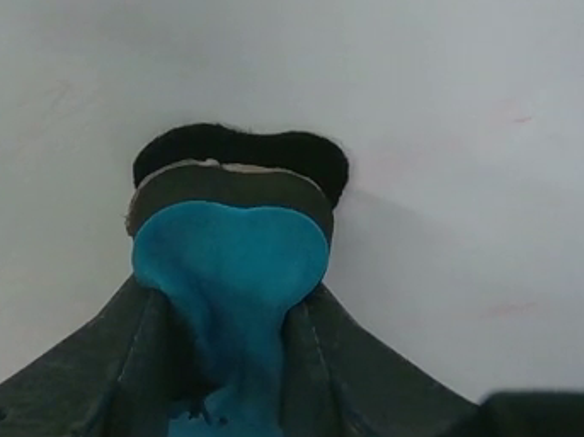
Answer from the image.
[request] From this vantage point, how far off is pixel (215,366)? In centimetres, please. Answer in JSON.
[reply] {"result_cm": 13.0}
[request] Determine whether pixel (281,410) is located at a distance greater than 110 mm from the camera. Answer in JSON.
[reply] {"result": true}
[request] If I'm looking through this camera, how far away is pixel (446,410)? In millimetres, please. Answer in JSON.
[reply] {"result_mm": 78}
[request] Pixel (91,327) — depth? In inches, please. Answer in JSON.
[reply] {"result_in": 4.2}
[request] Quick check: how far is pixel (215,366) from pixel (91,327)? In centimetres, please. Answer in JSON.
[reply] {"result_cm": 3.0}
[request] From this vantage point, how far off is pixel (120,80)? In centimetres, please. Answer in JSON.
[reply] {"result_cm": 12.8}
